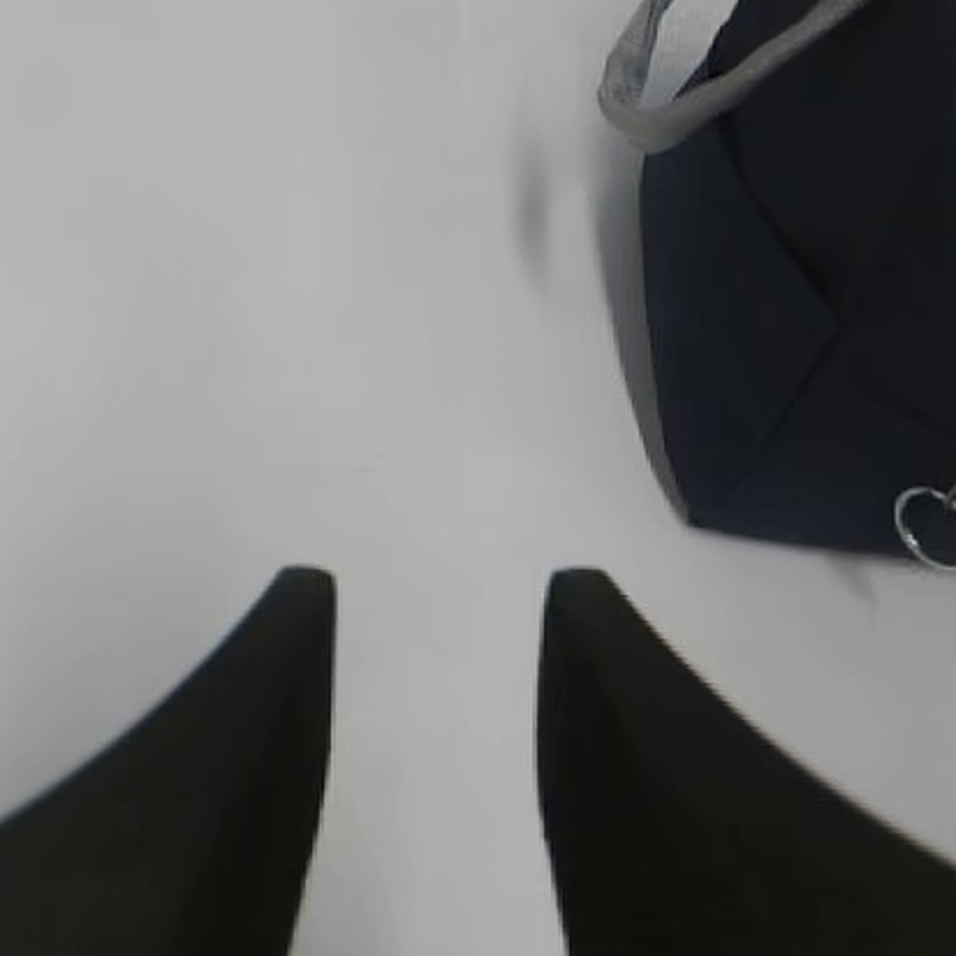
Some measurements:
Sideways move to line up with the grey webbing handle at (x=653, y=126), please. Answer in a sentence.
The arm's lateral step to align the jaws with the grey webbing handle at (x=653, y=126) is 7.3 cm right.
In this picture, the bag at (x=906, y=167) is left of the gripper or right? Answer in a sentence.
Relative to my fingers, the bag at (x=906, y=167) is on my right.
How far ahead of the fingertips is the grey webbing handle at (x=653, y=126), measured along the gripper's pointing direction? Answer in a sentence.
The axial distance from the jaws to the grey webbing handle at (x=653, y=126) is 29.7 cm.
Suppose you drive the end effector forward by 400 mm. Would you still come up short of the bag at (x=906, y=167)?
no
